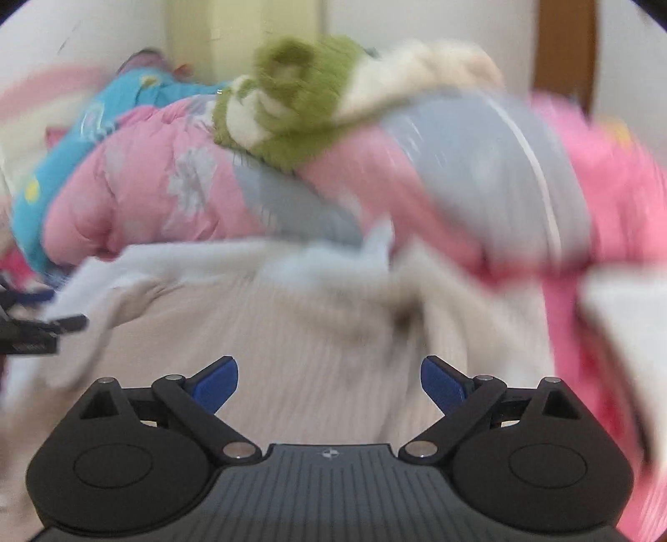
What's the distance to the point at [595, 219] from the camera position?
Maybe 0.362 meters.
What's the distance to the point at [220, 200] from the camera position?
Maybe 0.419 meters.
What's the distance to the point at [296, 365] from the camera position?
Maybe 0.293 meters.
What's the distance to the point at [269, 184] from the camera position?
Maybe 0.406 meters.
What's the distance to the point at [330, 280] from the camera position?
Maybe 0.345 meters.
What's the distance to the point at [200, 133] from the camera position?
Maybe 0.423 meters.
